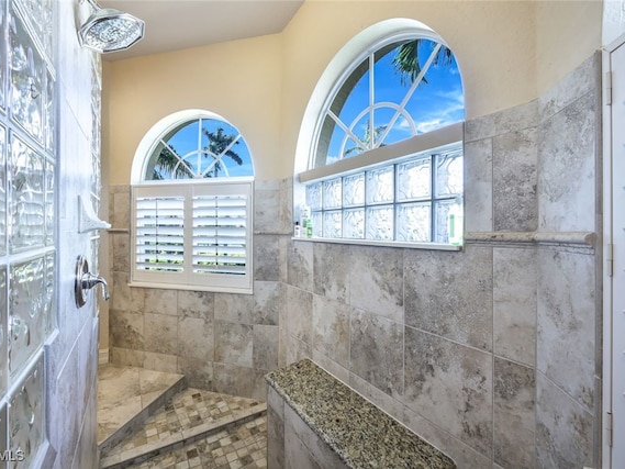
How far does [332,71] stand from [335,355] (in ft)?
5.42

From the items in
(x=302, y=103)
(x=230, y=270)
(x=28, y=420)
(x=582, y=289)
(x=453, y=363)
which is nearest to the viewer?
(x=28, y=420)

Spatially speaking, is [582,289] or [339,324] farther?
[339,324]

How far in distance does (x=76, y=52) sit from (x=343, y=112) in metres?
1.35

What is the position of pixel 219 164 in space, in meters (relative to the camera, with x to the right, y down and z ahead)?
(-0.79, -0.59, 2.43)

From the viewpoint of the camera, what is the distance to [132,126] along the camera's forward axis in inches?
95.7

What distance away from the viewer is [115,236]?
2479mm

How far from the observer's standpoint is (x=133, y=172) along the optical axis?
8.07ft

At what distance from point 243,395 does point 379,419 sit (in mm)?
1348

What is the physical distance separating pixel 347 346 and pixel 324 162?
1182mm

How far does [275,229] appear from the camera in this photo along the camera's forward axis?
7.18 ft

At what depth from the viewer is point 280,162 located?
7.19ft

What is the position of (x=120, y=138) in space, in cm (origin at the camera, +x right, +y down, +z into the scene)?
(-165, -82, 244)

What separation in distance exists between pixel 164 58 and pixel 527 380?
9.91 ft

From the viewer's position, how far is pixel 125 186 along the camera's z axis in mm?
2462

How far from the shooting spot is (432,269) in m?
1.14

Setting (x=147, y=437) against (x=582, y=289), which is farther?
(x=147, y=437)

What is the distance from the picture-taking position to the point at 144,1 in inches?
71.1

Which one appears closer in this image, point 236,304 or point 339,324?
point 339,324

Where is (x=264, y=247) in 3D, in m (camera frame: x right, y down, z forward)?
(-0.37, 0.10, 2.21)

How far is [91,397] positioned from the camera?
127cm

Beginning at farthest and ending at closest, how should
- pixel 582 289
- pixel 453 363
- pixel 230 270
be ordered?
pixel 230 270 → pixel 453 363 → pixel 582 289

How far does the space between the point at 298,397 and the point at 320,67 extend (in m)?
1.84
